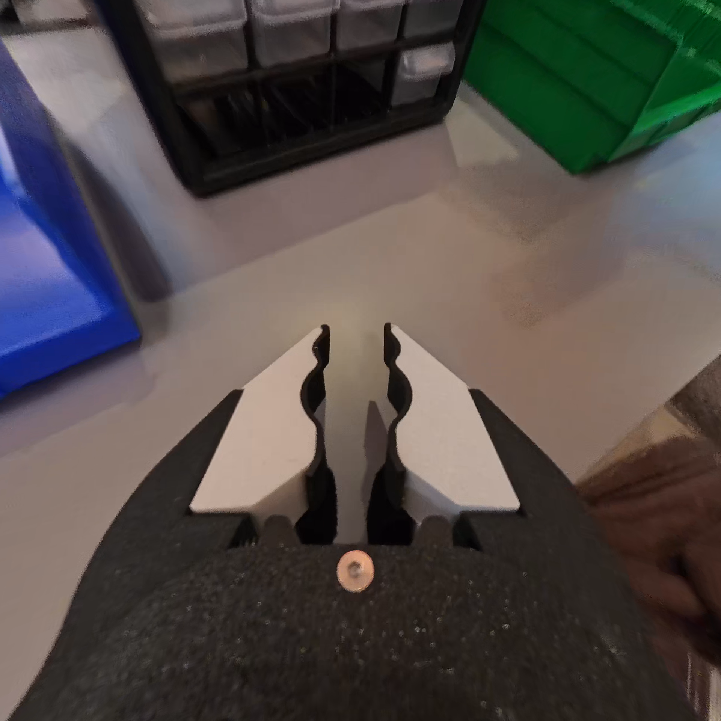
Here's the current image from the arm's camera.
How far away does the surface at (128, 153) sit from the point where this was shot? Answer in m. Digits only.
0.249

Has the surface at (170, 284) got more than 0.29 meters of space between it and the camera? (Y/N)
N

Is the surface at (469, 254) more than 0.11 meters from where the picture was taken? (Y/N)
Y

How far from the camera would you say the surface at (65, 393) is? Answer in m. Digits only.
0.173

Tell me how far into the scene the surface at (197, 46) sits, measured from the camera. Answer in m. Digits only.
0.175

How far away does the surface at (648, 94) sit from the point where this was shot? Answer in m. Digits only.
0.228

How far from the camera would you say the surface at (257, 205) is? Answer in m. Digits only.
0.244

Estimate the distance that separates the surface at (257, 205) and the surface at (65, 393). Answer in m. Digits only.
0.182

